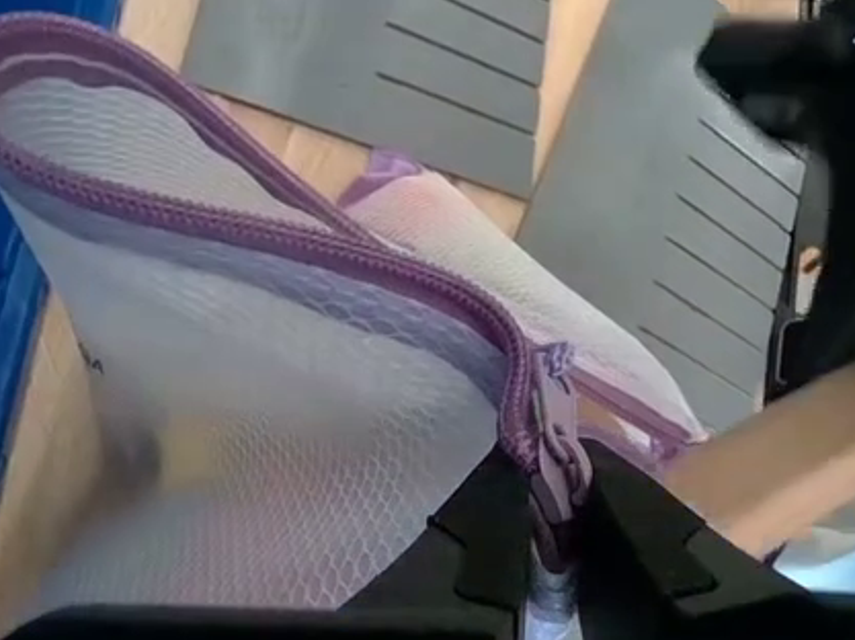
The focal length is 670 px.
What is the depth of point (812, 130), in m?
0.17
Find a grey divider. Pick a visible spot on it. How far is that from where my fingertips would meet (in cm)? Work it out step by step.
Where the fingertips would meet: pixel (534, 470), depth ~ 11.0 cm
Grey divider: pixel (396, 62), depth ~ 35.2 cm
Ahead = object depth - fingertip depth = 35.2 - 11.0 = 24.2 cm
Right of the fingertips ~ -5.1 cm
Down from the fingertips ~ -17.4 cm
Total distance = sqrt(ahead**2 + right**2 + down**2) = sqrt(24.2**2 + (-5.1)**2 + (-17.4)**2) = 30.2 cm
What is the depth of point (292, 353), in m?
0.15
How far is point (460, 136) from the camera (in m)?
0.36
